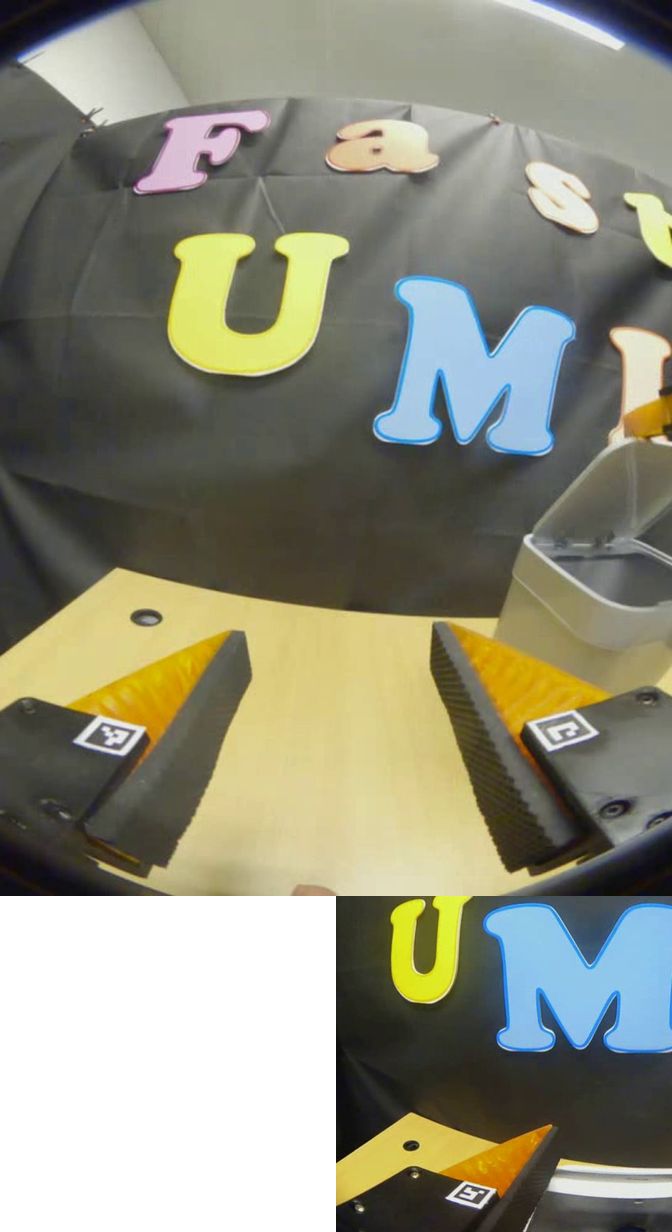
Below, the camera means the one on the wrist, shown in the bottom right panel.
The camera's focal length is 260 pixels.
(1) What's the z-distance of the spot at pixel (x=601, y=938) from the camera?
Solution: The distance from the camera to the spot at pixel (x=601, y=938) is 33.2 cm.
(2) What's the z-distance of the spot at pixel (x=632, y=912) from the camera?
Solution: The distance from the camera to the spot at pixel (x=632, y=912) is 28.7 cm.
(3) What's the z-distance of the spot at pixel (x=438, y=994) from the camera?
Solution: The distance from the camera to the spot at pixel (x=438, y=994) is 54.0 cm.
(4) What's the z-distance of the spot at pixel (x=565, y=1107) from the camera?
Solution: The distance from the camera to the spot at pixel (x=565, y=1107) is 50.3 cm.
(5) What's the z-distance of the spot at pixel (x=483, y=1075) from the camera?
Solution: The distance from the camera to the spot at pixel (x=483, y=1075) is 57.0 cm.
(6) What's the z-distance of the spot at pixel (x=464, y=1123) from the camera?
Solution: The distance from the camera to the spot at pixel (x=464, y=1123) is 70.2 cm.
